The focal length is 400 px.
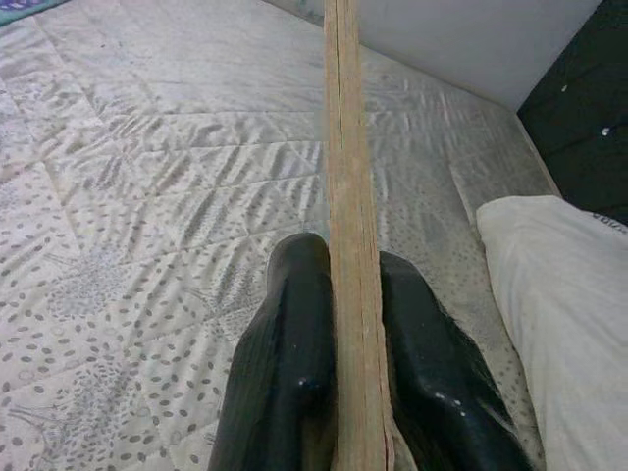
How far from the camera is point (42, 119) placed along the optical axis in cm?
56.1

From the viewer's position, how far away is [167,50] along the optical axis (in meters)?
0.817

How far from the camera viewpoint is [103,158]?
21.56 inches

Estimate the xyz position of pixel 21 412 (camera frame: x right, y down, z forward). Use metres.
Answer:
(-0.243, 0.146, 0.325)

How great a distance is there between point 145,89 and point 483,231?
25.83 inches

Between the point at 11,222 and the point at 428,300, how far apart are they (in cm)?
51.2

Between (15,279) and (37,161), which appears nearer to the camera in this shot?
(15,279)

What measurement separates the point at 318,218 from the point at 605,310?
399 mm

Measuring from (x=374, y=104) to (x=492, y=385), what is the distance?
3.323 ft

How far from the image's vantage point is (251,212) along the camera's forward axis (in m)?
0.576

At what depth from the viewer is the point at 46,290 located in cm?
39.8

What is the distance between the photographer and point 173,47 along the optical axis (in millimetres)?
837

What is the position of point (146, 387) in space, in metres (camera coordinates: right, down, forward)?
(-0.161, 0.143, 0.370)

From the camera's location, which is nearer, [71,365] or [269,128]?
[71,365]

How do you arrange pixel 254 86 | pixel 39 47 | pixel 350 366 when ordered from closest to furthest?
pixel 350 366, pixel 39 47, pixel 254 86

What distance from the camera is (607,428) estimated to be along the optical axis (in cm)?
40.8

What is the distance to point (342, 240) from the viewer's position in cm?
7.4

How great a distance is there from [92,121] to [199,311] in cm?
36.0

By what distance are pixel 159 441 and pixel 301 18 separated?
125.8 cm

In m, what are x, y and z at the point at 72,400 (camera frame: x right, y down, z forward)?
(-0.213, 0.144, 0.342)

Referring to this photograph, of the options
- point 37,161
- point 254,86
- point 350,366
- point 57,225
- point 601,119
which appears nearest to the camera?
point 350,366

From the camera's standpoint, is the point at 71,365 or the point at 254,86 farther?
the point at 254,86

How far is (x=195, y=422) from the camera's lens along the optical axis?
36.5 cm
